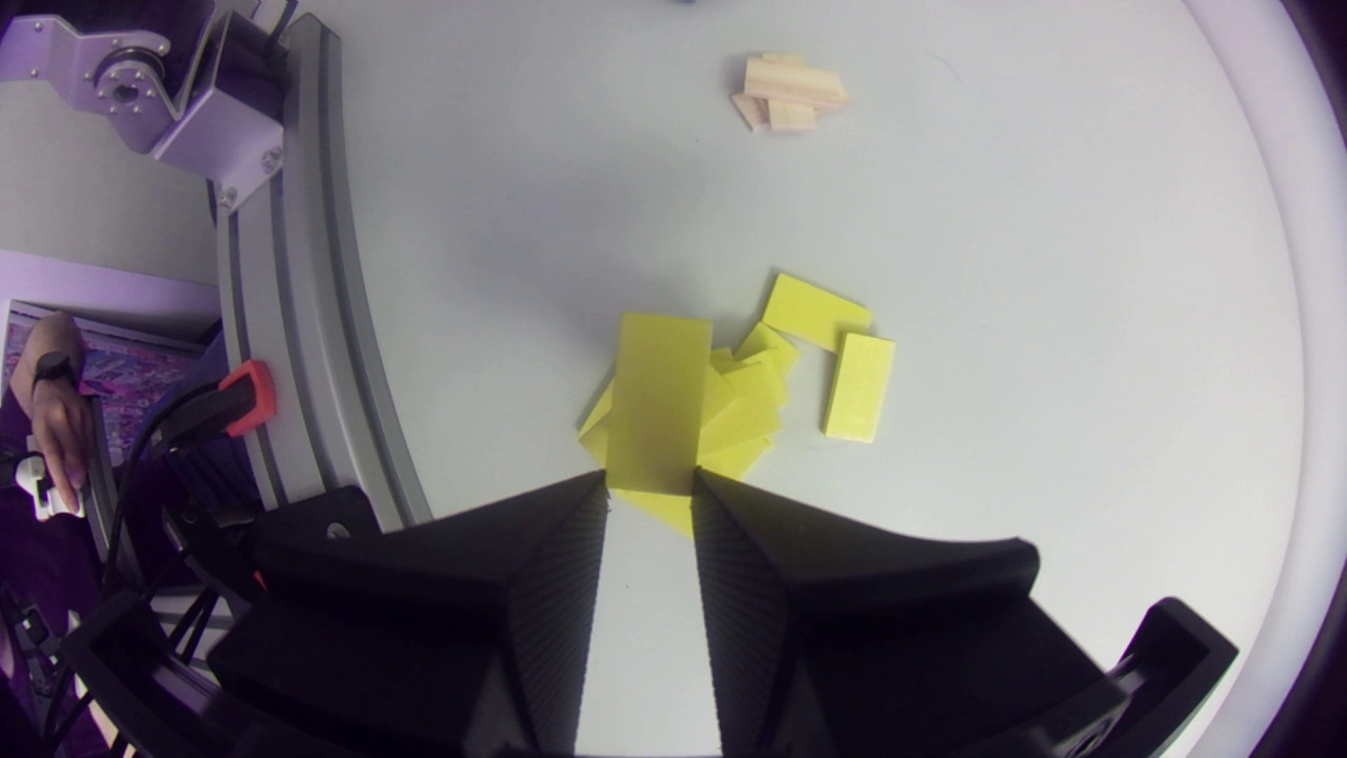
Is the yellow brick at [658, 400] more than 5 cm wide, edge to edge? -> no
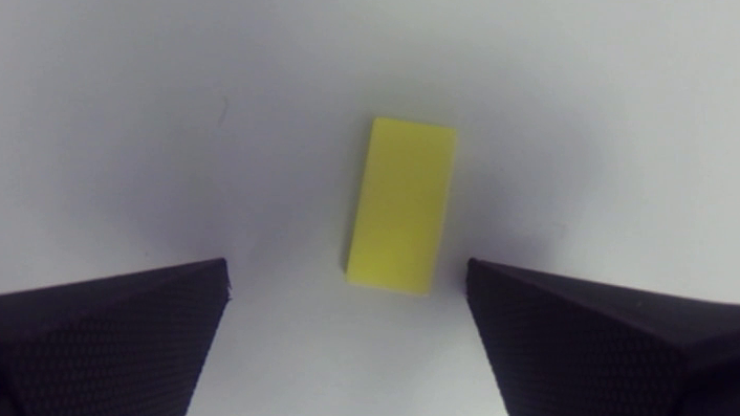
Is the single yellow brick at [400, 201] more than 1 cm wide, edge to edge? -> yes
